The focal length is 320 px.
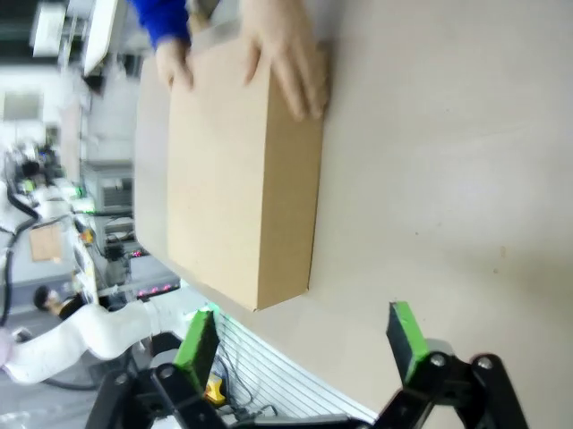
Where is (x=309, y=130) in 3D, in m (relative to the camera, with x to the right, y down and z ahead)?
(0.028, -0.117, 0.394)

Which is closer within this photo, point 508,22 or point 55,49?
point 508,22

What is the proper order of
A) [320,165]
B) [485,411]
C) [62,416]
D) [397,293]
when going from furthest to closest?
[62,416] → [320,165] → [397,293] → [485,411]

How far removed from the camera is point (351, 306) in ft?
1.37

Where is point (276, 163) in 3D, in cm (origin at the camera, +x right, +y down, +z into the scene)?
(-1.2, -6.9, 36.8)

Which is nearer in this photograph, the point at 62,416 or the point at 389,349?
the point at 389,349

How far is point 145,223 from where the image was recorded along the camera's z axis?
0.90 metres

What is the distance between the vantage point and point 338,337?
43.9 centimetres

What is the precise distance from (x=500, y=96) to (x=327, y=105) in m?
0.22

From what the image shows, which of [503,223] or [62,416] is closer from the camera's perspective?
[503,223]

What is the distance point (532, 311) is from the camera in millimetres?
252

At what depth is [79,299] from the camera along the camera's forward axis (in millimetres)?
2302

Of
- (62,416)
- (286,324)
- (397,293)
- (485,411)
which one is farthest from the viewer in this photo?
(62,416)

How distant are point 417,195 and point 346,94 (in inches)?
6.11

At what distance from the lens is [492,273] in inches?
11.13

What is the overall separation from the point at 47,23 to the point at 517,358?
6.06 m

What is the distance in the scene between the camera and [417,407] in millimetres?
75

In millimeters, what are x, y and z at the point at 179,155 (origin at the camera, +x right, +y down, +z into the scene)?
(-172, -108, 492)

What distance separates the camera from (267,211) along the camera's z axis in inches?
14.69

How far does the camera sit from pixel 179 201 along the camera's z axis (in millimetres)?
507

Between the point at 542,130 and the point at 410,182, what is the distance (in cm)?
15.8

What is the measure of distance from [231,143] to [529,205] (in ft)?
1.13

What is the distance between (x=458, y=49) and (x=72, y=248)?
3461 millimetres
